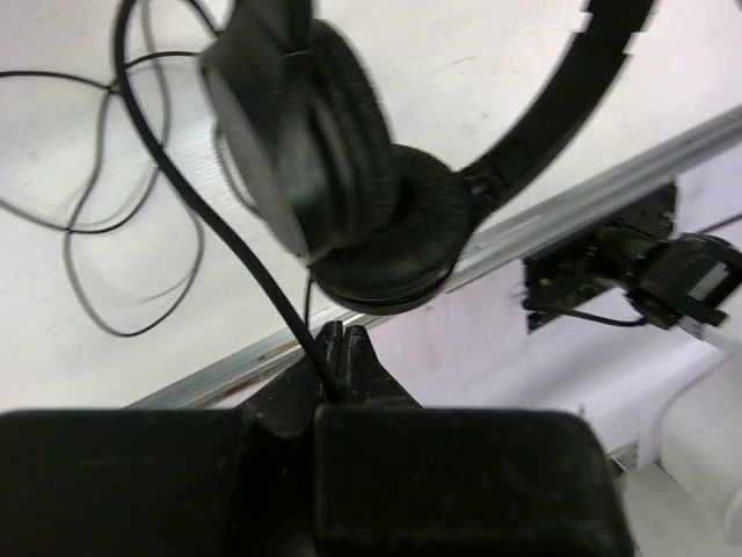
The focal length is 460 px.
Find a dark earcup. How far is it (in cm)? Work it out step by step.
Position in the image: (343, 81)
Edge pixels: (341, 36), (375, 228)
Apparent size = sqrt((375 - 341)**2 + (228 - 36)**2) = 195 px
True size ~ 5.2 cm
Distance from the camera = focal length * true size / apparent size = 460 * 5.2 / 195 = 12.3 cm
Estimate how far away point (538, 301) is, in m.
0.507
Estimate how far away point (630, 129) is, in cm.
44.5
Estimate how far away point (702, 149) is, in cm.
51.4
